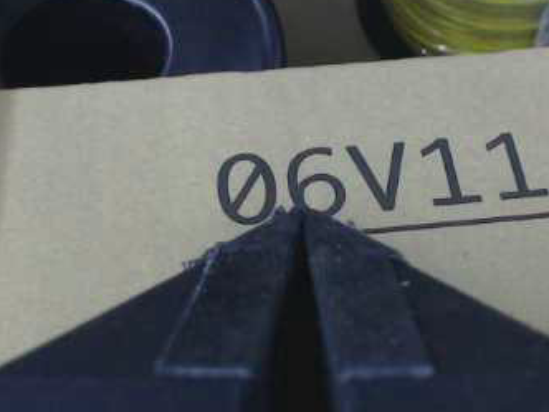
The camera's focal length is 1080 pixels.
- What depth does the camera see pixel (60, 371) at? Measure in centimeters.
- 10.0 centimeters.
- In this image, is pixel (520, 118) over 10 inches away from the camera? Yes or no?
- No.
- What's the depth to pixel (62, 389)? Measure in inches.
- 3.8 inches.
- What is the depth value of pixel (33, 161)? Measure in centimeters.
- 17.3 centimeters.
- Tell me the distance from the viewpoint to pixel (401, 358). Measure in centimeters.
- 10.1 centimeters.
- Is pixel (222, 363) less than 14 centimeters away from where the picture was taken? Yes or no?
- Yes.
